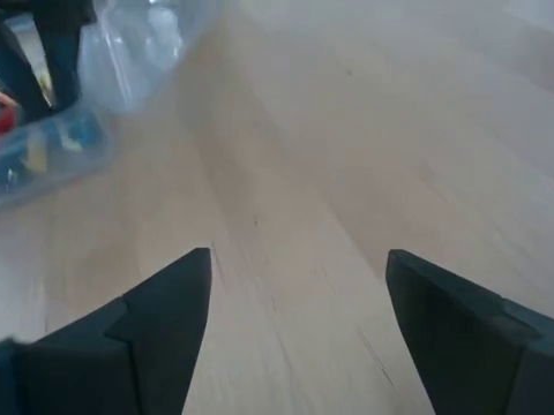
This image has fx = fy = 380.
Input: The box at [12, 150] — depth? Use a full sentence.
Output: The camera sees the box at [12, 150] at a depth of 21.1 cm.
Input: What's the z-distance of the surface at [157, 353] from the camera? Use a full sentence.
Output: In this image, the depth of the surface at [157, 353] is roughly 6.4 cm.
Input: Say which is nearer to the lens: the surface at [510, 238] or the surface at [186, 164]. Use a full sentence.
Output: Comparing the surface at [510, 238] with the surface at [186, 164], the nearer to the camera is the surface at [510, 238].
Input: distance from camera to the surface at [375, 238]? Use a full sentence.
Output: The depth of the surface at [375, 238] is 17.0 cm.
